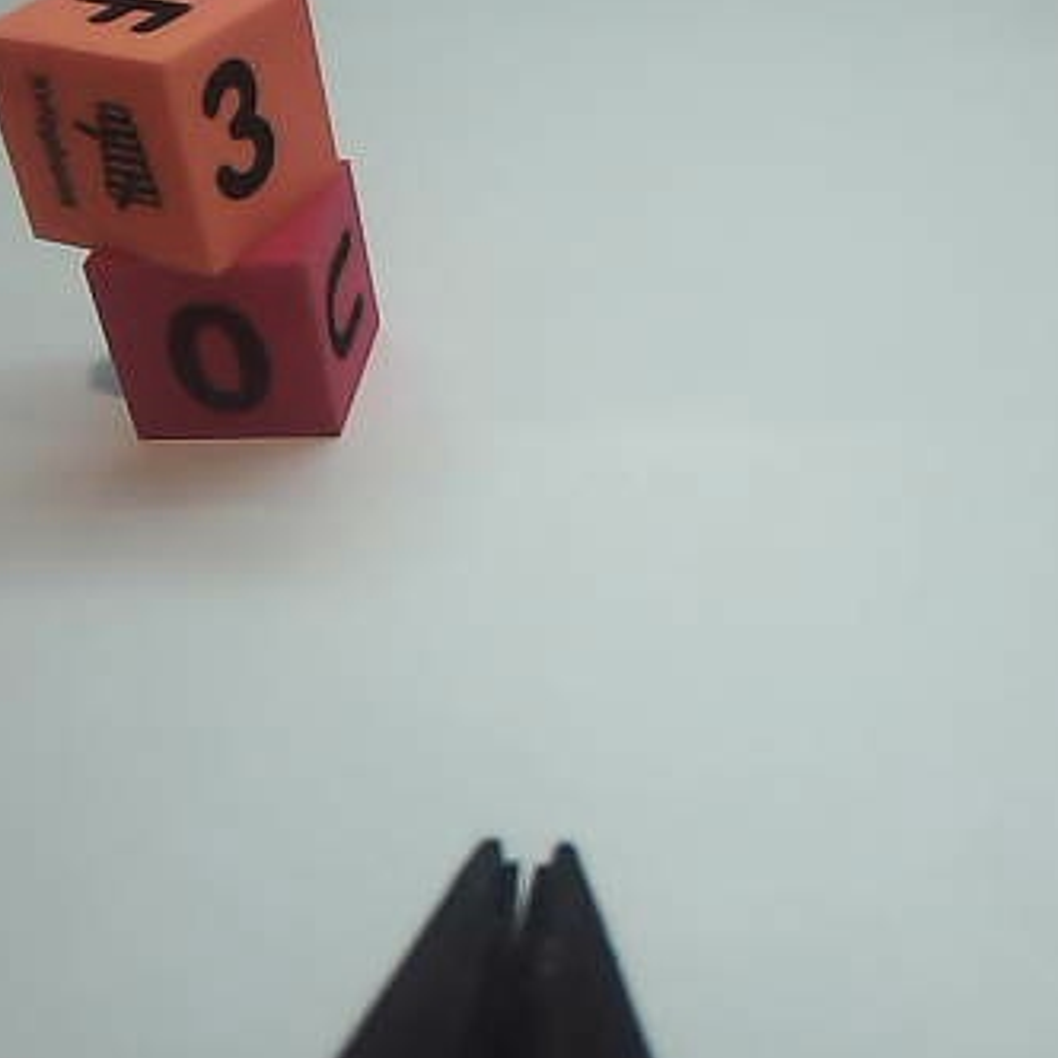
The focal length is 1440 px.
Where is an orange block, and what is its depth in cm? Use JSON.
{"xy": [160, 103], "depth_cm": 30.0}
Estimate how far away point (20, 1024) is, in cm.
23.1
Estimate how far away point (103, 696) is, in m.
0.29
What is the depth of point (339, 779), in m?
0.27
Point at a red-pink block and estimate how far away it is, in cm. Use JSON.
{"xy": [246, 352], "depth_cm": 33.9}
